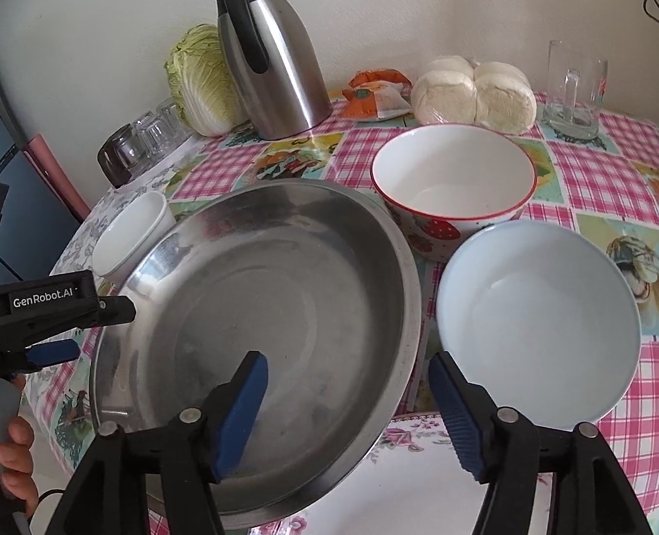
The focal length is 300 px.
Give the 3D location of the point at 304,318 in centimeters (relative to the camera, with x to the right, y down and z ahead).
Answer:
(-1.5, 3.0, 17.7)

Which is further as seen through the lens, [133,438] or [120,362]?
[120,362]

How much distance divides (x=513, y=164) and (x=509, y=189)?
0.065ft

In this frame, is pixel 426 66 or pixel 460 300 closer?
pixel 460 300

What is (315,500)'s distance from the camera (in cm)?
8.5

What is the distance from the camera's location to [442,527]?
0.102 metres

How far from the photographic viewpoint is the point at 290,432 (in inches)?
5.36

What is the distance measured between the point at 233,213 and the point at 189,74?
1.078 ft

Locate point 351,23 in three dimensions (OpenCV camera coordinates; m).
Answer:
(0.031, -0.427, 0.393)

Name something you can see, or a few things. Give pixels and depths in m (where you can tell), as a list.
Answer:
- floral plate (395,525): 0.110 m
- large steel plate (269,314): 0.188 m
- red-rimmed strawberry bowl (449,178): 0.237 m
- glass mug (573,90)
- steel jug (273,61)
- pale blue bowl (537,324): 0.136 m

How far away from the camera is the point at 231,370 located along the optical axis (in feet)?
0.560

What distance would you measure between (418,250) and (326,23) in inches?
18.62

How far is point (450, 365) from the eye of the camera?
95 millimetres

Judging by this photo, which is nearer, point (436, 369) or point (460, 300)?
point (436, 369)

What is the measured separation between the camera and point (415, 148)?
0.722 feet

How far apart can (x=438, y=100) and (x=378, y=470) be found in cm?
34.0

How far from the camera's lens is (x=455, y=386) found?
0.085 m

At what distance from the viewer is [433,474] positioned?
0.121 metres
